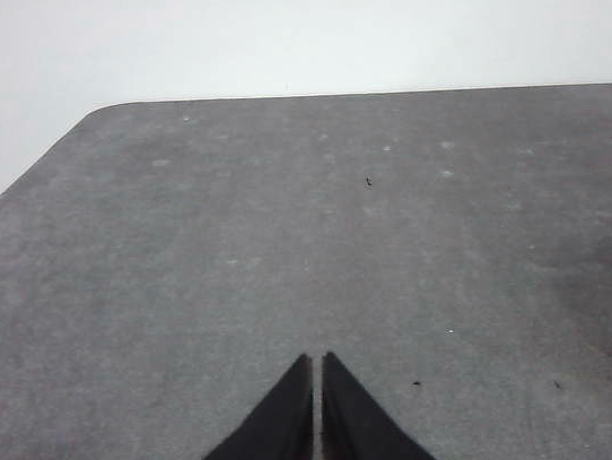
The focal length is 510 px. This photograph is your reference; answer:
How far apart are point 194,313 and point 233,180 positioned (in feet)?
0.63

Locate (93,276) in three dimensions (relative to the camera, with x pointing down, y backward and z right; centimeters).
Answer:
(3.2, -36.2, -14.8)

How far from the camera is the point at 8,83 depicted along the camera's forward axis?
0.68m

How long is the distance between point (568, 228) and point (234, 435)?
0.37m

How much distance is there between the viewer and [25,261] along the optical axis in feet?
1.25

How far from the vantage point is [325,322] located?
0.31 metres

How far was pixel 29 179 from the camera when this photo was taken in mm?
507

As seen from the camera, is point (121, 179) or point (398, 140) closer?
point (121, 179)

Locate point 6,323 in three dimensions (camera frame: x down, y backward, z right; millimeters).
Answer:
(58, -323, -186)

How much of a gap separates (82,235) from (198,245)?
96mm

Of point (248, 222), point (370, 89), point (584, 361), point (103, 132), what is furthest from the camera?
point (370, 89)

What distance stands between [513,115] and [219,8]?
0.38 m

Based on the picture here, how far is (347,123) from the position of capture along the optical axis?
24.06 inches

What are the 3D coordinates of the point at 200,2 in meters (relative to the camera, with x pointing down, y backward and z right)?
(-0.277, -0.642, -0.129)

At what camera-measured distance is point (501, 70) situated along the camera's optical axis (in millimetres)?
692

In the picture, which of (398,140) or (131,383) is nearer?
(131,383)

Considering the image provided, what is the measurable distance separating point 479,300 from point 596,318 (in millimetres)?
67

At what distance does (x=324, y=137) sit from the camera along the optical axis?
0.57m

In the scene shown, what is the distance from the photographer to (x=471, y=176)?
47.5 cm

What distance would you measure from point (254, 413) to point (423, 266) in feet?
0.92

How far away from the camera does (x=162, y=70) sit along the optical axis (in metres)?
0.68

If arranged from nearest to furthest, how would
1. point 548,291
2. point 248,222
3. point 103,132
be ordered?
point 548,291
point 248,222
point 103,132

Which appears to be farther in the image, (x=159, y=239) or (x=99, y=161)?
(x=99, y=161)
